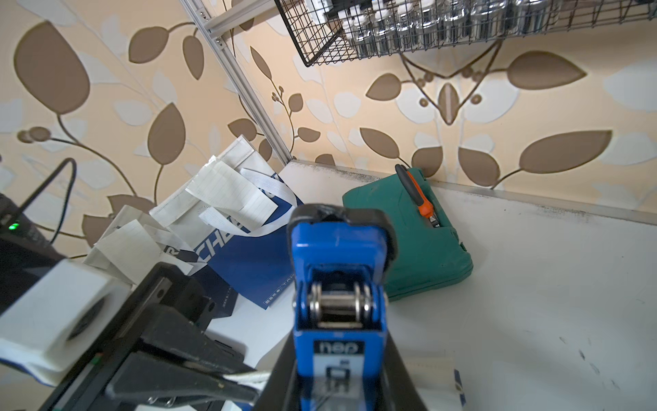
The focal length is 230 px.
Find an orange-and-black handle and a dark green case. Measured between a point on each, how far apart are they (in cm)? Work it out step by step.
Orange-and-black handle: pixel (425, 207), depth ≈ 42.0 cm
Dark green case: pixel (432, 263), depth ≈ 36.3 cm
Difference in the image plane ≈ 8.1 cm
Depth difference = 42.0 - 36.3 = 5.7 cm
Straight-line distance = √(difference in the image plane² + depth difference²) = √(8.1² + 5.7²) = 9.9 cm
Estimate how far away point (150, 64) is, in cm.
55.8
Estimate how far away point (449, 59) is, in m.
0.369
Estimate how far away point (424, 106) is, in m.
0.445
